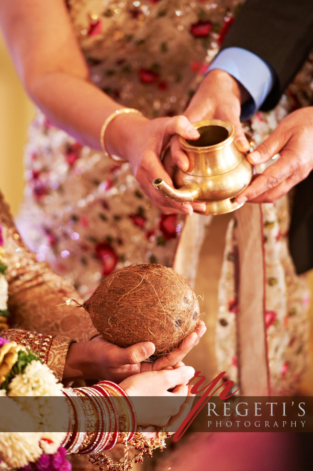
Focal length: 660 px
What gripper opening do I need for the gold bangle at (105, 127)?
a: 0.040 m
b: 0.015 m
c: 0.066 m
d: 0.024 m
-> c: 0.066 m
Is it the blue shirt cuff at (246, 76) or the brass pot at (210, 169) that's closer to the camera?
a: the blue shirt cuff
b: the brass pot
-> b: the brass pot
Could you check which is nearer to the camera, the coconut at (144, 307) or the gold bangle at (105, 127)?
a: the coconut
b: the gold bangle
-> a: the coconut
What distance is there between the brass pot at (210, 169) and the gold bangle at (105, 127)?
a: 0.109 m
b: 0.078 m
c: 0.153 m
d: 0.214 m
-> d: 0.214 m
